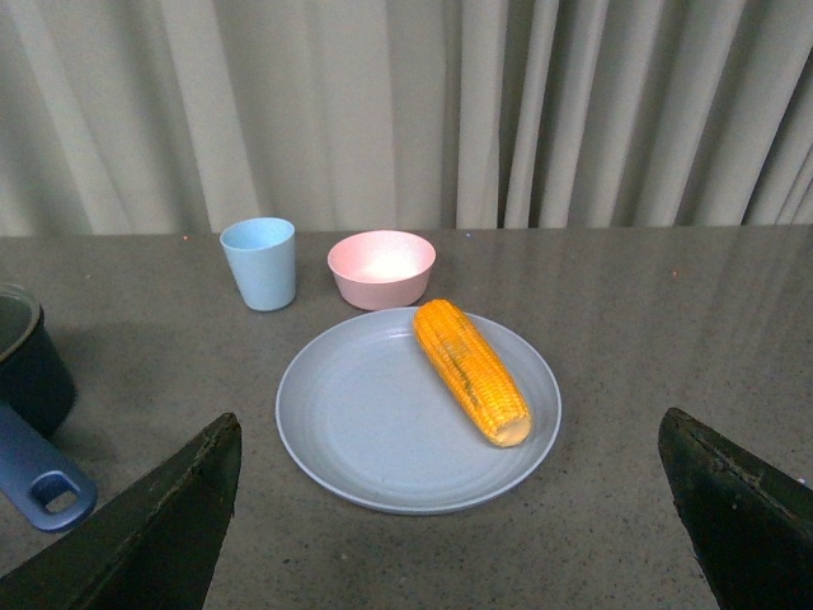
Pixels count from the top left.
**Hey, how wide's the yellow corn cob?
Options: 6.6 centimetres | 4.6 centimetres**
4.6 centimetres

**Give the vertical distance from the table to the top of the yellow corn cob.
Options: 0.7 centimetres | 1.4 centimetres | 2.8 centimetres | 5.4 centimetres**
5.4 centimetres

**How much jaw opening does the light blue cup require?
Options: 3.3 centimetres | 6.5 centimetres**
6.5 centimetres

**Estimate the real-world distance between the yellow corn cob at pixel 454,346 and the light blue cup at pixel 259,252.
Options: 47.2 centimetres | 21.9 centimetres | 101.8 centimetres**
21.9 centimetres

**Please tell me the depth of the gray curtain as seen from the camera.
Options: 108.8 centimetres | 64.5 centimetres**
64.5 centimetres

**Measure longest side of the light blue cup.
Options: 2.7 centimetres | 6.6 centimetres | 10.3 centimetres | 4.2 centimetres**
10.3 centimetres

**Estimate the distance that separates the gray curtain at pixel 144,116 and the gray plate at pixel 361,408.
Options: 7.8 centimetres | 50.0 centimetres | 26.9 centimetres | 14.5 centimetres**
50.0 centimetres

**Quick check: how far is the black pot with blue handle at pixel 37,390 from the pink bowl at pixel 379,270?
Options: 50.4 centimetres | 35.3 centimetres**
35.3 centimetres

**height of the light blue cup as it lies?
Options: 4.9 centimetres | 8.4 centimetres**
8.4 centimetres

